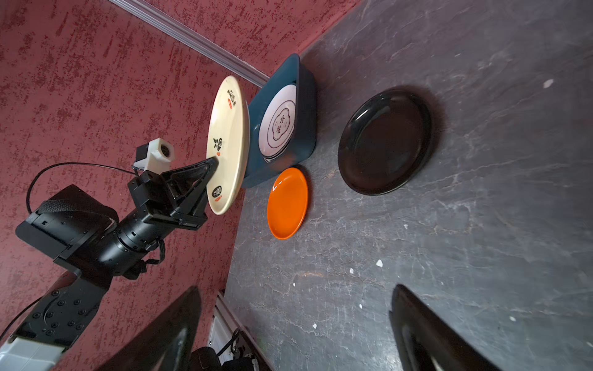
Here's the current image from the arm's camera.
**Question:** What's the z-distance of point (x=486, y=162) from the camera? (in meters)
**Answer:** Looks like 0.215m.

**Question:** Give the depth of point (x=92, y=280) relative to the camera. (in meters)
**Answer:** Roughly 0.258m from the viewpoint.

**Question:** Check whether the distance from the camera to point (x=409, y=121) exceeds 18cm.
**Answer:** Yes.

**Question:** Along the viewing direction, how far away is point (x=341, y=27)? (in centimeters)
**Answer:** I'd estimate 47.5cm.

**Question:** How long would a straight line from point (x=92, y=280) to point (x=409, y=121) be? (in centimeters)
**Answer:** About 45.5cm apart.

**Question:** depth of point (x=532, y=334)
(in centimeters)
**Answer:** It's roughly 16.8cm from the lens.

